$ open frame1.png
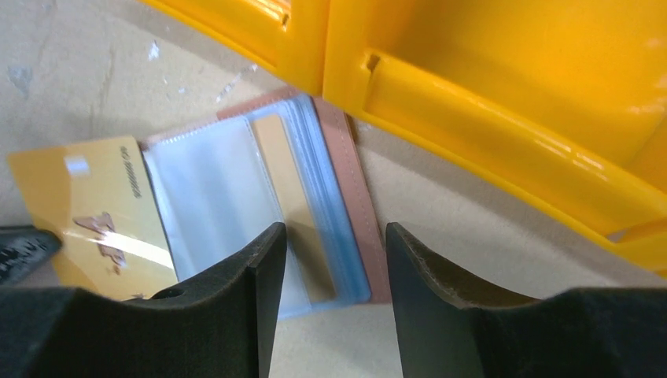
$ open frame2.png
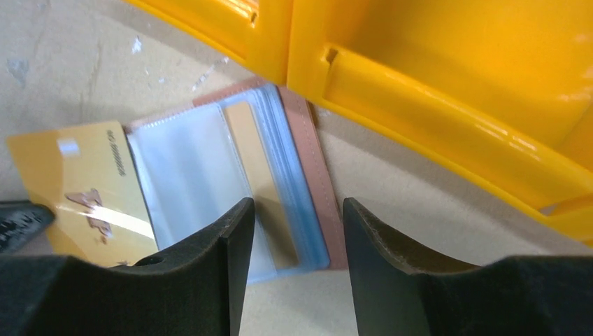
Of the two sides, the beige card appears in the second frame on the left.
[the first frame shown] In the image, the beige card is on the left.
